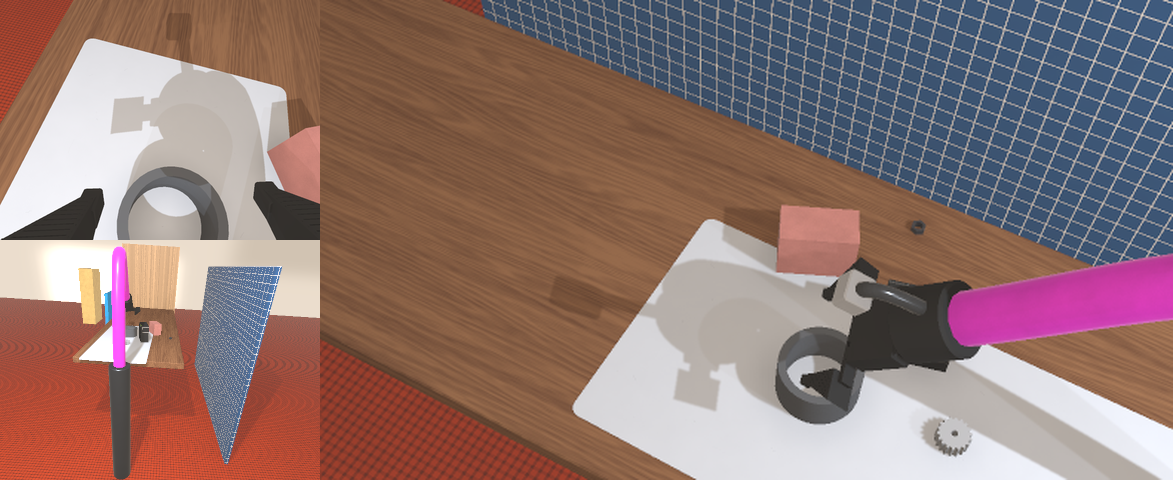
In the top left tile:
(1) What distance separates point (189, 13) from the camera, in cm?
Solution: 39.0
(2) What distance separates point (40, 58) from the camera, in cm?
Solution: 30.4
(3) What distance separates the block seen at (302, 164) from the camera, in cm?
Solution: 23.5
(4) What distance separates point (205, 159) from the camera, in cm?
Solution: 27.0
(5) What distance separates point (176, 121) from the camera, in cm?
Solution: 28.8
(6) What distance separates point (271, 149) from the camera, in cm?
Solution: 27.9
